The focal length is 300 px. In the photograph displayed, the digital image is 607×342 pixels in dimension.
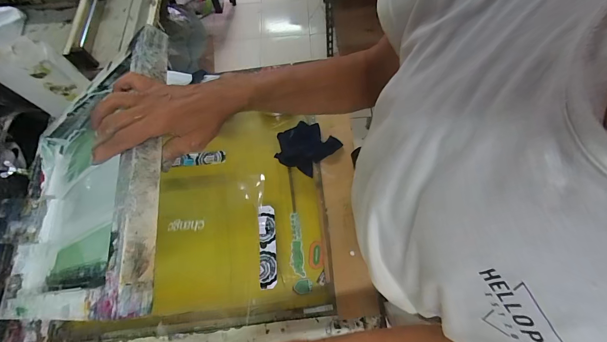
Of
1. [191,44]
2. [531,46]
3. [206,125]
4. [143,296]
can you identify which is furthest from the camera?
[191,44]

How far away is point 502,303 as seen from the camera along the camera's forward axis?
0.203 m

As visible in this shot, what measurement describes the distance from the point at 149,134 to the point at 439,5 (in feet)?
1.047

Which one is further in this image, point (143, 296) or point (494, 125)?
point (143, 296)

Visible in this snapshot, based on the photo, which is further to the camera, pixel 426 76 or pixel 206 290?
pixel 206 290

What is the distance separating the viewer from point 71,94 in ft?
2.022

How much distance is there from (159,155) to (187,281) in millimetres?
423

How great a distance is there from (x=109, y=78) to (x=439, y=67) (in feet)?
1.513

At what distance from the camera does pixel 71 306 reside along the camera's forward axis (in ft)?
1.116

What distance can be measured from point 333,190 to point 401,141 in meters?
0.349

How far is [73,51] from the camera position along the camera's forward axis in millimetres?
731

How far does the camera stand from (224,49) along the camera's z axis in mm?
1734

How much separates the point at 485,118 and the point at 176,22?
5.197 ft

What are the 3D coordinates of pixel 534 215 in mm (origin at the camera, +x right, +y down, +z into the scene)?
(133, 25, 173)

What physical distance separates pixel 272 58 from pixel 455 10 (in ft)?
6.019

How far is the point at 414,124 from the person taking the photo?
0.268 m

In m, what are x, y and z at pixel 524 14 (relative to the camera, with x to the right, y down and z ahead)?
(0.139, -0.099, 0.190)

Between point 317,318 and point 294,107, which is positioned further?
point 317,318

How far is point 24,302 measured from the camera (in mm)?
461

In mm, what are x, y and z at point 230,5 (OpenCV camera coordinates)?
(-430, -975, 1781)

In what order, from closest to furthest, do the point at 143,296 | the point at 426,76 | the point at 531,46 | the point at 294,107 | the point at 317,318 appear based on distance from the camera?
1. the point at 531,46
2. the point at 426,76
3. the point at 143,296
4. the point at 294,107
5. the point at 317,318

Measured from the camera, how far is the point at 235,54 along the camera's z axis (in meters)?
1.792

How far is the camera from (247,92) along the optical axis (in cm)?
37.6
